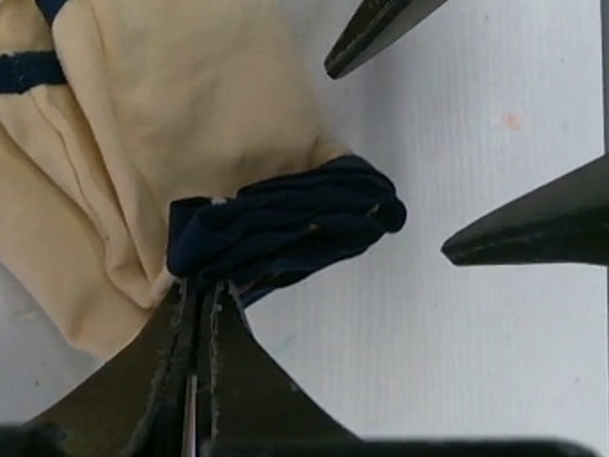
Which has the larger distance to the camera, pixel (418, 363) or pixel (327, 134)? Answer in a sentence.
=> Of the pair pixel (418, 363) and pixel (327, 134), the one farther out is pixel (418, 363).
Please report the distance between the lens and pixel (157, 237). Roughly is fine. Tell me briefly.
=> By my estimate, pixel (157, 237) is 16 centimetres from the camera.
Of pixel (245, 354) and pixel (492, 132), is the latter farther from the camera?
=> Yes.
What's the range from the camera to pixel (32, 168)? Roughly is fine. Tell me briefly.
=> Measured from the camera, pixel (32, 168) is 16 centimetres away.
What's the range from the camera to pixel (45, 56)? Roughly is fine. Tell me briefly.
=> The camera sees pixel (45, 56) at a depth of 15 centimetres.
